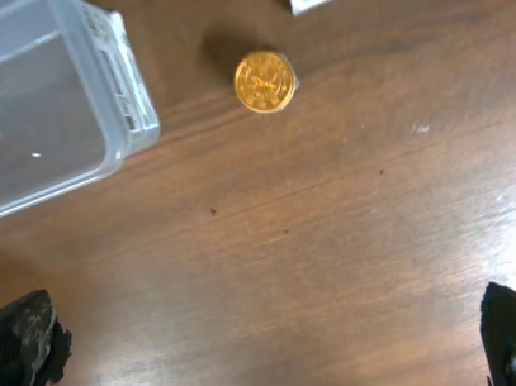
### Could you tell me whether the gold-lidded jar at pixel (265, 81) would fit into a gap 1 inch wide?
no

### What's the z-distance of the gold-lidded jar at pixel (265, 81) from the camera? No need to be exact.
Somewhere near 27 centimeters.

